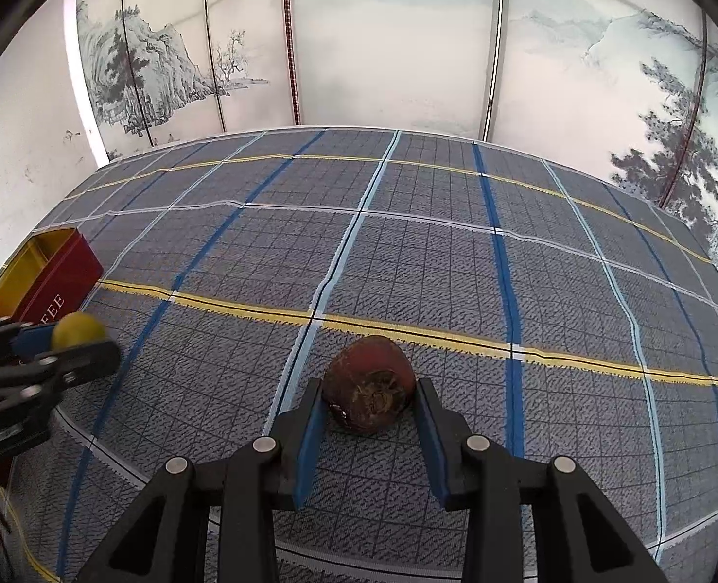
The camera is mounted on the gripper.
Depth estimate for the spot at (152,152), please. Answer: 453 millimeters
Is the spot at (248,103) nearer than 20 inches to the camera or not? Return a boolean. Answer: False
